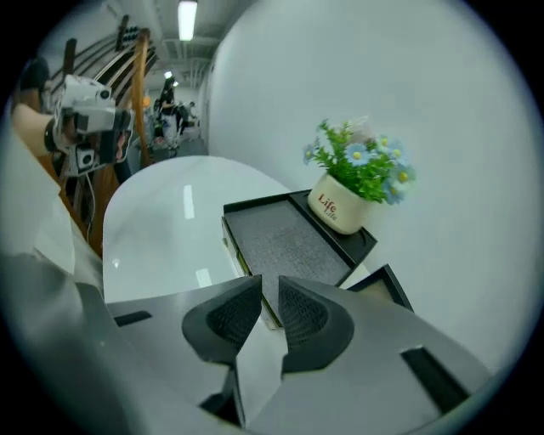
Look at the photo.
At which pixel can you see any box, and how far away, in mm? (x=285, y=239), 210 millimetres
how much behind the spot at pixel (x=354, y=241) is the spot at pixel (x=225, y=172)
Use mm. 244 millimetres.
